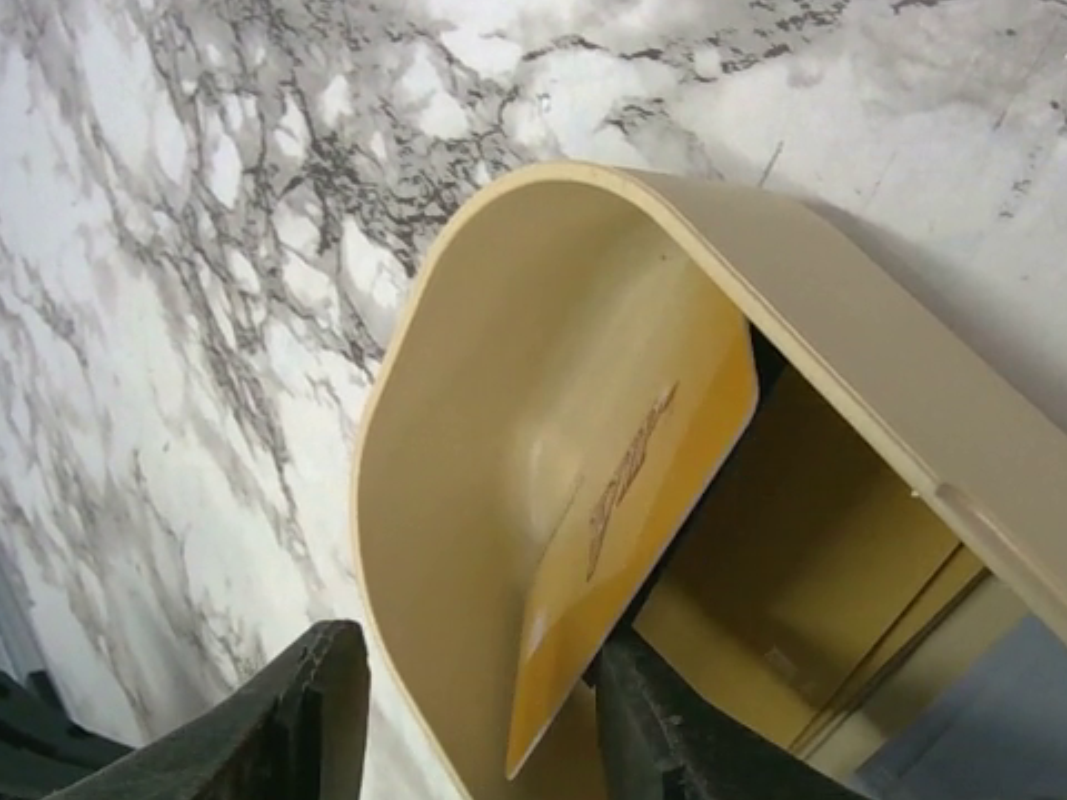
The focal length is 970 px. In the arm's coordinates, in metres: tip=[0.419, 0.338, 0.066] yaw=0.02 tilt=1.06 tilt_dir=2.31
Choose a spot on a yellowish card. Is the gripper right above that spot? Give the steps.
Yellowish card: at (681, 394)
Going straight down, the gripper lands at: (539, 624)
Gap right in the image ≈ 0.023 m
Gap up in the image ≈ 0.038 m
Image right, in the arm's axes = (cos(yaw), sin(yaw)) = (cos(0.02), sin(0.02)) = (1.000, 0.020)
Image up, in the arm's axes = (-sin(yaw), cos(yaw)) = (-0.020, 1.000)
Move = gap right × image right + gap up × image up = 0.023 × (1.000, 0.020) + 0.038 × (-0.020, 1.000) = (0.022, 0.038) m
Goal = tip + move = (0.419, 0.338) + (0.022, 0.038) = (0.441, 0.376) m
Distance to move = √(0.022² + 0.038²) = 0.044 m
Lined up (within 0.02 m)? 0.044 ≥ 0.02, so no
